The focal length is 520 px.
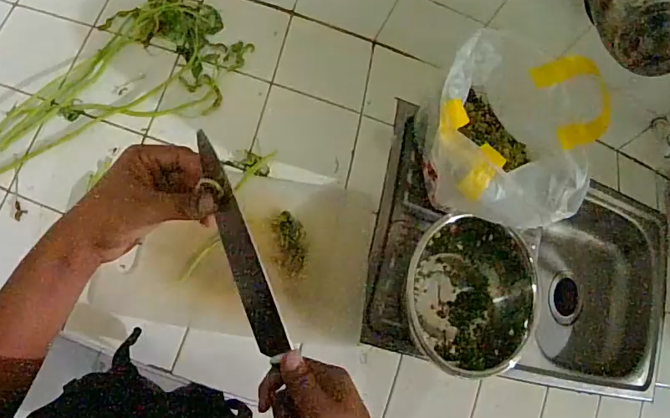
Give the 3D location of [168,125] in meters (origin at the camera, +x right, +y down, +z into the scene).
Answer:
(-0.244, -0.122, 0.726)

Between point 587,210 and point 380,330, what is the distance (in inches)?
25.32

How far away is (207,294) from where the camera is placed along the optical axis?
675mm

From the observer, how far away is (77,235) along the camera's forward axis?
381mm

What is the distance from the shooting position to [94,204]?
1.269 ft

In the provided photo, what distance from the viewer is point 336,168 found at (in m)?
0.788

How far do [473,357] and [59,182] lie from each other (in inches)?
26.87

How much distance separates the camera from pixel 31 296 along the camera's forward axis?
37.2 cm

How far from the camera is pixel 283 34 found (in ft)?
2.746

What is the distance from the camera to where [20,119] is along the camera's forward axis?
0.644 meters

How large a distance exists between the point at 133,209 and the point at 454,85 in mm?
396

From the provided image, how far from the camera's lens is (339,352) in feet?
2.381

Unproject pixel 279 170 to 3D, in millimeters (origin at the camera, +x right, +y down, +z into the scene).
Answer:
(-82, -56, 753)

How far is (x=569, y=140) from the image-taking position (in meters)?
0.687

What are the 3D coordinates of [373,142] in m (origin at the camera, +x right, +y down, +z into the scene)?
(0.063, -0.103, 0.824)
